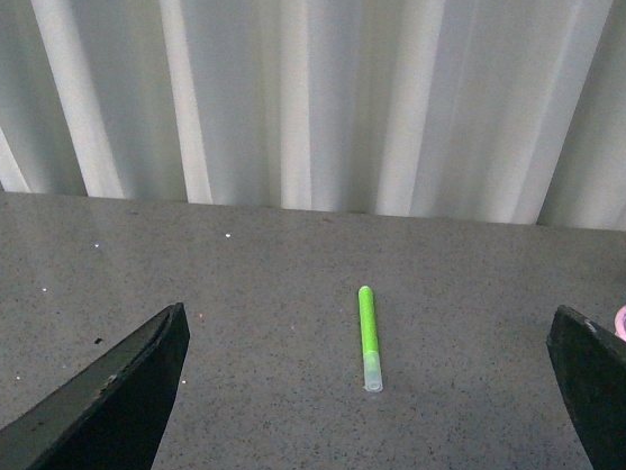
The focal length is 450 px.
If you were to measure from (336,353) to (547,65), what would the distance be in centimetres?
42.7

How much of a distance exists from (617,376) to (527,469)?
0.334m

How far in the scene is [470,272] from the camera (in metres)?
0.565

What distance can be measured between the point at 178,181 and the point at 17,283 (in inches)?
10.51

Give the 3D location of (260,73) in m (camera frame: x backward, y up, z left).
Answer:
(-0.606, 0.219, 0.071)

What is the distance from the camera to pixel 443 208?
69.1 cm

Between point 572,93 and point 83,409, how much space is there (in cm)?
63.8

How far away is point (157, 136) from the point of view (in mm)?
678

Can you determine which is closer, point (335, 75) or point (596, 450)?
point (596, 450)

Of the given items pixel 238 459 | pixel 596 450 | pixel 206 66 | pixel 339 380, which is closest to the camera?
pixel 596 450

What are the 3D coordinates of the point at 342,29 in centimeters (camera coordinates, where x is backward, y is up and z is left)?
(-54.9, 25.4, -3.6)

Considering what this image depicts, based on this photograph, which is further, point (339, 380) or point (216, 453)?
point (339, 380)

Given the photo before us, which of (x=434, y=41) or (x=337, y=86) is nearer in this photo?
(x=434, y=41)

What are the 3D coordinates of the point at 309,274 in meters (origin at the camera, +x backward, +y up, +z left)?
(-0.552, -0.049, 0.004)

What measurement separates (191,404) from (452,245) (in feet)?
1.300

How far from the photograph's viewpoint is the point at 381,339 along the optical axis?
1.524ft

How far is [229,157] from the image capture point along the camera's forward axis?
0.665 meters

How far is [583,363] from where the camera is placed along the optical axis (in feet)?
0.283

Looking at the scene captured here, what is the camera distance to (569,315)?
0.093m

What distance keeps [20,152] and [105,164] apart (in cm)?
13.2

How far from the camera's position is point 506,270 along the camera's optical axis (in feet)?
1.878

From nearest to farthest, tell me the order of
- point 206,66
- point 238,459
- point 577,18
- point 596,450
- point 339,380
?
point 596,450 < point 238,459 < point 339,380 < point 577,18 < point 206,66

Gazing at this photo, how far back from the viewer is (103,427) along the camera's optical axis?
70 millimetres
